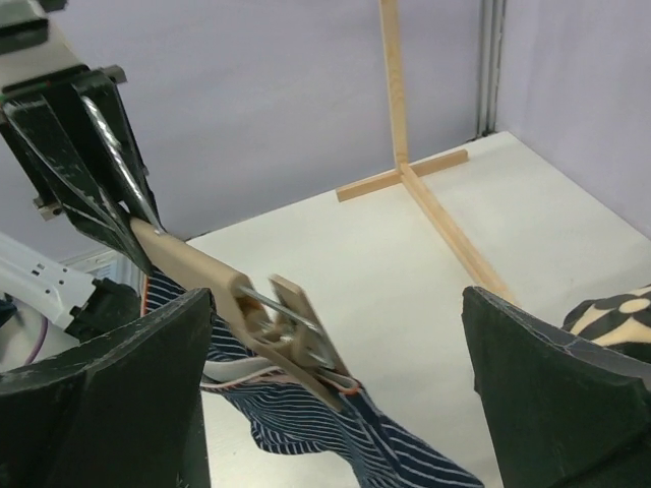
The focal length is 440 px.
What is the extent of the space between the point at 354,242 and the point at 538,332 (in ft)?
2.19

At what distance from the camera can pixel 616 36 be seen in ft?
1.95

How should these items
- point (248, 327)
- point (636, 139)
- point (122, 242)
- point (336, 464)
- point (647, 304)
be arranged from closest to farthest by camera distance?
point (248, 327) < point (122, 242) < point (647, 304) < point (336, 464) < point (636, 139)

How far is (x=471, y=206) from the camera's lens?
77.1 centimetres

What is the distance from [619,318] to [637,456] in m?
0.39

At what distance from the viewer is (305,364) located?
0.17 m

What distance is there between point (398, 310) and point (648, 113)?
44.2cm

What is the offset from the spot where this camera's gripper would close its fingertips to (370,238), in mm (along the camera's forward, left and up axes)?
(615, -76, 27)

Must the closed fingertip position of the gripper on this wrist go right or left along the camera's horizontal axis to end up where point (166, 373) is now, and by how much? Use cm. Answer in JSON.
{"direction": "left", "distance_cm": 4.3}

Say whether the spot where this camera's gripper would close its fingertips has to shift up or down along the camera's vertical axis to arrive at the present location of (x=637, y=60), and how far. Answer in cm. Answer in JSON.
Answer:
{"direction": "up", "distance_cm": 26.6}

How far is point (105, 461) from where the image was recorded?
83 mm

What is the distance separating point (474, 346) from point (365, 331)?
1.656ft

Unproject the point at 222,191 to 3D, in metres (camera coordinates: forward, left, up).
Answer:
(0.897, 0.208, 0.106)

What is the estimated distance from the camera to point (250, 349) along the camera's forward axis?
180 millimetres

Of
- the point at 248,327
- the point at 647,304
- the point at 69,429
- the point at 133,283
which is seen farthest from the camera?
the point at 133,283

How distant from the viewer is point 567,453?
3.12 inches

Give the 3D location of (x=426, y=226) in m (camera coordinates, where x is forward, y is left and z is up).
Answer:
(0.758, -0.176, 0.031)

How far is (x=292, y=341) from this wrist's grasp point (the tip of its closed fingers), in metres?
0.03

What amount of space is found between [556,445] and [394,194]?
0.77 m

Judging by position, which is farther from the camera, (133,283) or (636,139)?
(133,283)

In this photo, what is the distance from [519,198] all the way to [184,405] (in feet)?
2.48

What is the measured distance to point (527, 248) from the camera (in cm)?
68.1

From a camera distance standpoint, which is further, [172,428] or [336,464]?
[336,464]

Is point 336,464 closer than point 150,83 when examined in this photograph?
Yes

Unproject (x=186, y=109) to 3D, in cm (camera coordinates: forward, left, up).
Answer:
(77.6, 24.2, 23.6)

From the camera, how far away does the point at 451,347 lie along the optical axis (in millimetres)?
585

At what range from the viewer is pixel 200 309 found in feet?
0.45
